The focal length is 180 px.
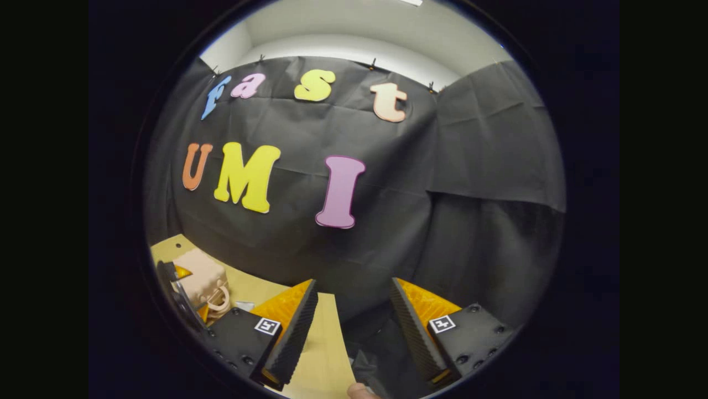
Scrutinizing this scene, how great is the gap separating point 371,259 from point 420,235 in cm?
26.8

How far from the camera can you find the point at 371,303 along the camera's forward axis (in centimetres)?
85.1

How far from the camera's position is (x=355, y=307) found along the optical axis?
2.754 ft

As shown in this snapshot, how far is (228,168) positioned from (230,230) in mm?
324

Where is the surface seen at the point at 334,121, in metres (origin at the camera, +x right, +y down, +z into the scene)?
(-0.083, -0.476, 0.707)

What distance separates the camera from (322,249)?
2.505ft

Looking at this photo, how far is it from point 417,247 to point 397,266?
0.144 m

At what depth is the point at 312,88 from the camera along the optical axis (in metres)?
0.654

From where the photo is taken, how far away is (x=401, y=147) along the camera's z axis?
30.00 inches

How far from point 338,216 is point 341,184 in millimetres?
151

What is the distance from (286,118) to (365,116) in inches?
14.39

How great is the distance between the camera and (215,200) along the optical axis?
659 millimetres

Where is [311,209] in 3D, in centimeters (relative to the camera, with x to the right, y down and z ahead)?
(-17.1, -3.1, 73.5)

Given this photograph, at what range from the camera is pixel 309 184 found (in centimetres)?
72.2

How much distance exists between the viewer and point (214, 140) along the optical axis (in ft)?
2.000

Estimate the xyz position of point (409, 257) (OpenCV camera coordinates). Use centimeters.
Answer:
(27.5, 23.1, 84.5)

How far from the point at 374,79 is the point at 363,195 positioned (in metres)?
0.717

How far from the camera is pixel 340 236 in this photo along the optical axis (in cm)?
77.1
